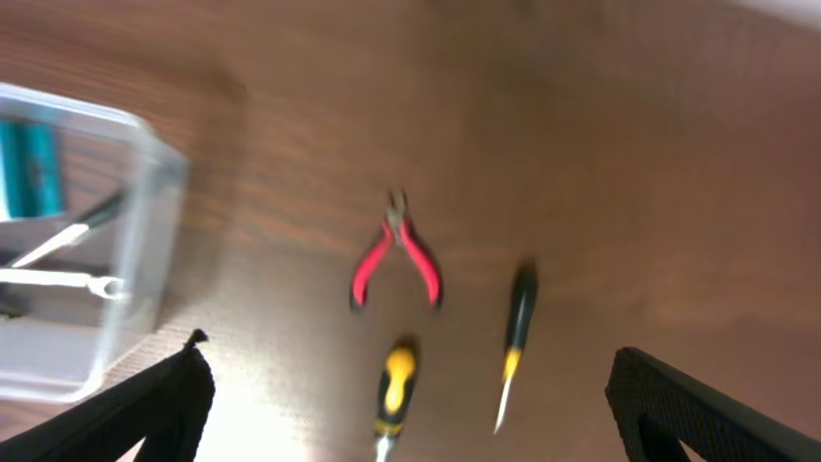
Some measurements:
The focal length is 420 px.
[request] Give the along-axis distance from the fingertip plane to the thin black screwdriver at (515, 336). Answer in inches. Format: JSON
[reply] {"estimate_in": 9}
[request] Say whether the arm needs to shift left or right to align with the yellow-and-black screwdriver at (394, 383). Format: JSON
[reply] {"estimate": "left"}
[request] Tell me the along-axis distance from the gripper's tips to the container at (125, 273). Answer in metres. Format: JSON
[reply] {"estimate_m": 0.15}
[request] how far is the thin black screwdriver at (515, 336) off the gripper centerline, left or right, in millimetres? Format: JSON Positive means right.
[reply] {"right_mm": 97}
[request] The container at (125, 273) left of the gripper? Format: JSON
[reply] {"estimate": true}
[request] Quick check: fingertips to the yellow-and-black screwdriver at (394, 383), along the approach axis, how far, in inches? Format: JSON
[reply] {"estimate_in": 8}
